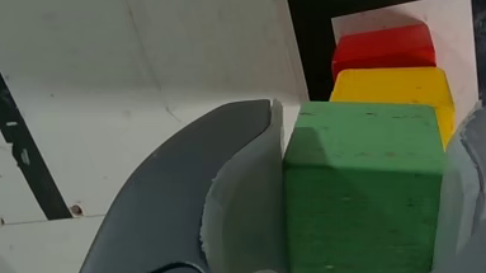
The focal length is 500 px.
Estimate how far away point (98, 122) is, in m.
0.281
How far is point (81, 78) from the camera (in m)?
0.269
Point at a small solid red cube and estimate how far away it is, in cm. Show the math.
Pixel: (400, 47)
Edge pixels: (334, 55), (432, 43)
Size in pixels = sqrt((432 - 334)**2 + (55 - 43)**2) = 99 px
Physical size ~ 3.9 cm
Distance from the camera = focal length * physical size / size in pixels = 500 * 3.9 / 99 = 19.7 cm
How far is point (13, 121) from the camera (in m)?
0.292
